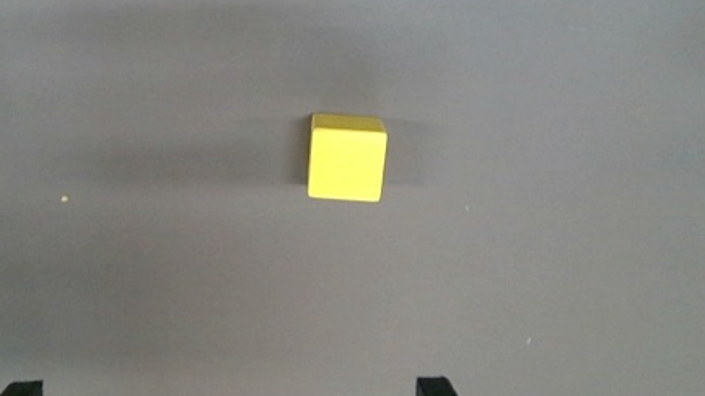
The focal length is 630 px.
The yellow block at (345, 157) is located 277 millimetres from the end effector's fingertips.
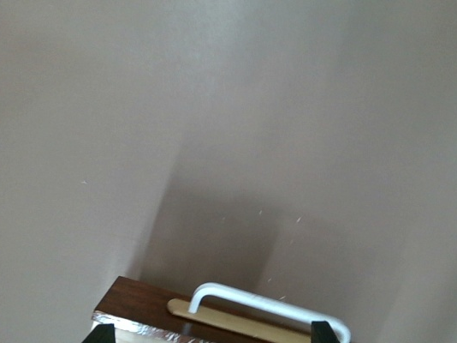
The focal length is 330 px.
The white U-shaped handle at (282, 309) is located 179 millimetres from the end effector's fingertips.
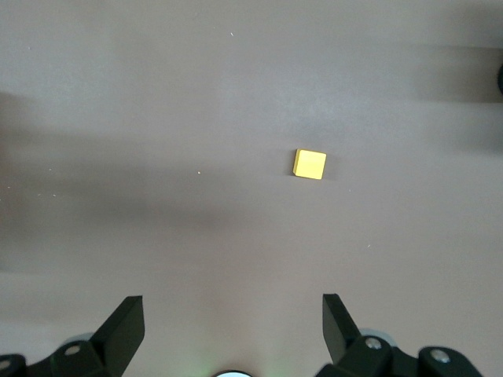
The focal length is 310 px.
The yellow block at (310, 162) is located 439 millimetres from the end effector's fingertips.
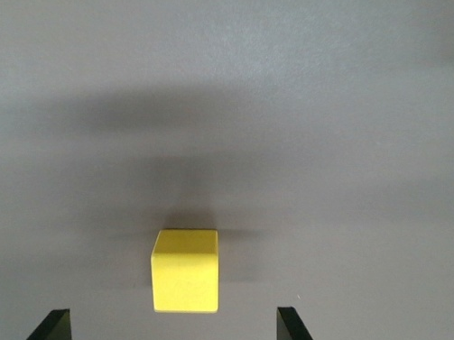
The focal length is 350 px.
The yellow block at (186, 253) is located 97 millimetres from the end effector's fingertips.
